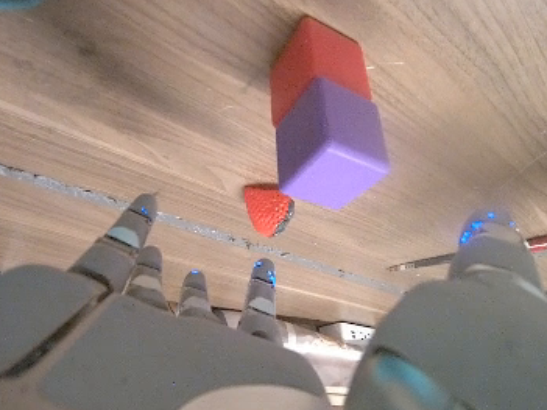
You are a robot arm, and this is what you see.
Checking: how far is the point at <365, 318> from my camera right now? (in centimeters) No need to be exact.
Estimated at 76cm.
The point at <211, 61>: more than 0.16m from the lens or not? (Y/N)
Y
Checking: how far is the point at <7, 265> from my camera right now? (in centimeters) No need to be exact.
Around 44cm.
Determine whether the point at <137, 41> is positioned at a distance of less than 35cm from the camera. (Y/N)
Y
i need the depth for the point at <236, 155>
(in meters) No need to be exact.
I'd estimate 0.29m.
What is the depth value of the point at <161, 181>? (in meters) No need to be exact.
Approximately 0.31m.
